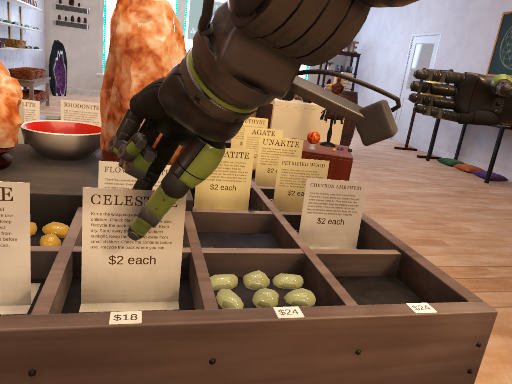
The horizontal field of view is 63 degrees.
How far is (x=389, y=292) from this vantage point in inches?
18.20

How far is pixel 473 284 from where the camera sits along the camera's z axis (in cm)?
241.3

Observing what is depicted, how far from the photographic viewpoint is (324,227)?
554 millimetres

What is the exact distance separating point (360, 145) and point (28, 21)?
20.827 feet

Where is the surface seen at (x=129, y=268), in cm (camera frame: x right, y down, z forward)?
(-11.3, 6.8, 37.0)

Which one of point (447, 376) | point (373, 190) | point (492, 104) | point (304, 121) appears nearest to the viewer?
point (447, 376)

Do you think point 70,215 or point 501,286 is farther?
point 501,286

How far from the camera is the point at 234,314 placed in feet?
1.056

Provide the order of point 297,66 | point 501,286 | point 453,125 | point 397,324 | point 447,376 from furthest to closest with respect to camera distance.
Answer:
point 453,125 > point 501,286 > point 447,376 > point 397,324 > point 297,66

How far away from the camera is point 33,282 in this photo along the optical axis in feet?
1.286

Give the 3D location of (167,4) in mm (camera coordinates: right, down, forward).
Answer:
(-117, -249, 551)

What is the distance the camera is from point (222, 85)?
248 mm

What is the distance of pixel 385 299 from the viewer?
1.463 ft

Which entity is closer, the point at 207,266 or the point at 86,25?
the point at 207,266

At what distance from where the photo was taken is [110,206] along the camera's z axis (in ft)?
1.154

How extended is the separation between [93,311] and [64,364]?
7.2 cm

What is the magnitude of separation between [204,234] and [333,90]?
5.074 feet

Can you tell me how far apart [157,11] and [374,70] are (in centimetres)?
940.2

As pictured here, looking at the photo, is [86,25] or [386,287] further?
[86,25]

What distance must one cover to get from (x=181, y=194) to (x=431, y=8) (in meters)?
8.470

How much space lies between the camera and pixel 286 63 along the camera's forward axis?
251mm

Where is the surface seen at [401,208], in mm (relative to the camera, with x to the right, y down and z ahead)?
(1312, 149, 3745)
